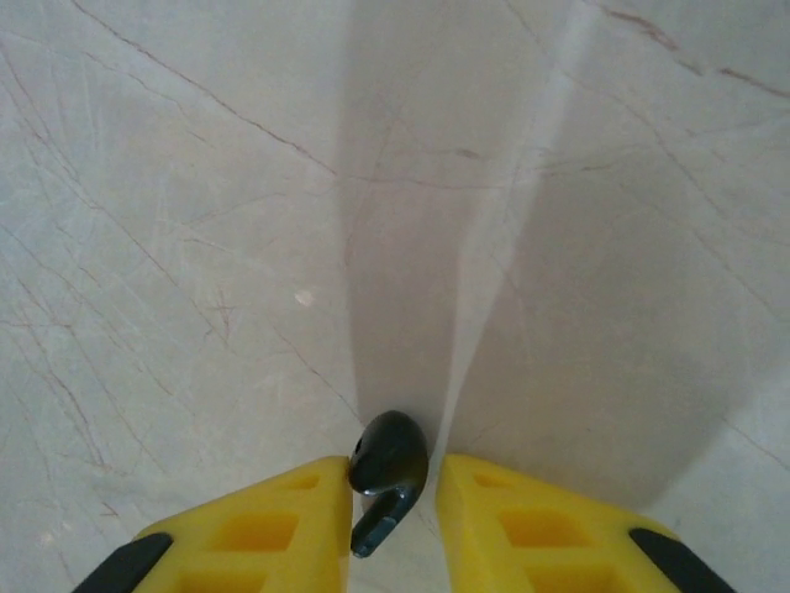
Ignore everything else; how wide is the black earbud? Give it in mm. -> From the image, the width of the black earbud is estimated at 14 millimeters.
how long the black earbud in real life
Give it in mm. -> The longest side of the black earbud is approximately 23 millimeters.
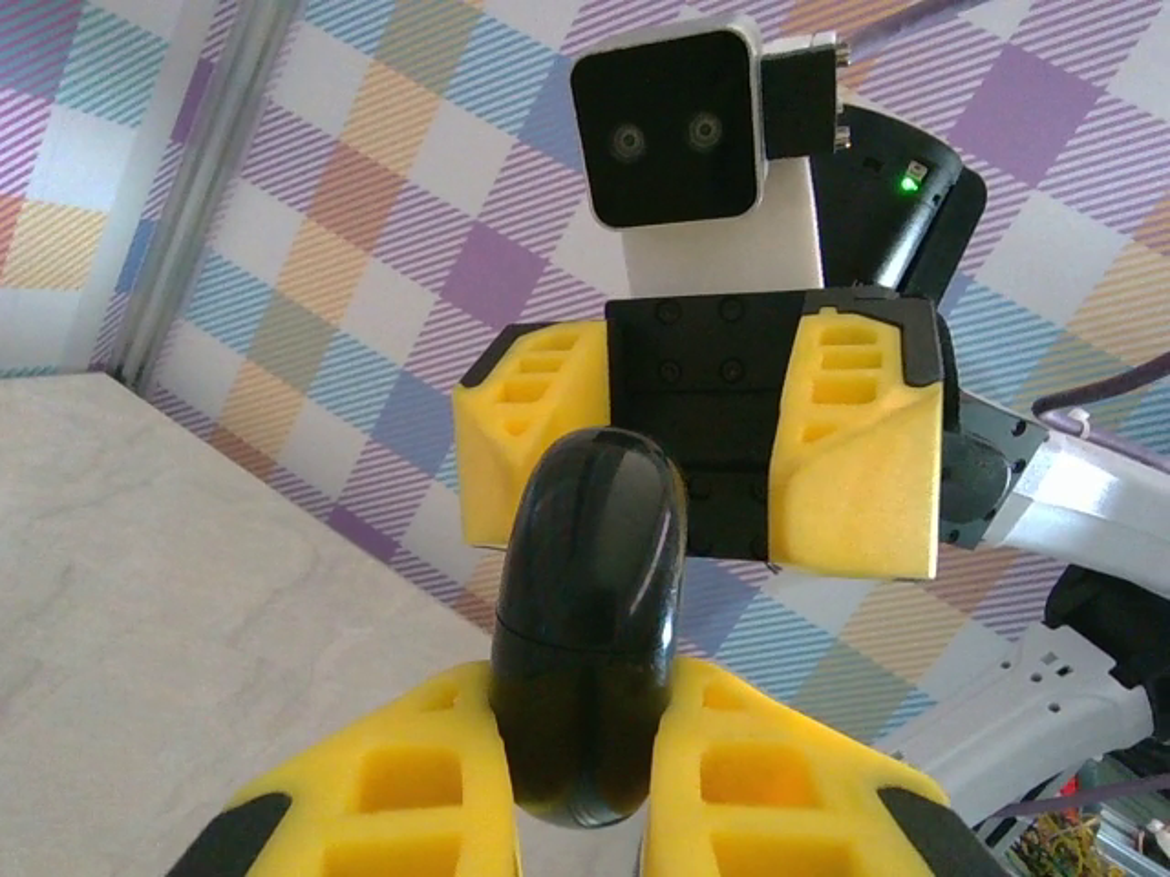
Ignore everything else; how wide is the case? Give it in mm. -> From the image, the width of the case is estimated at 19 millimeters.
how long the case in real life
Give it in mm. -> The longest side of the case is approximately 44 millimeters.
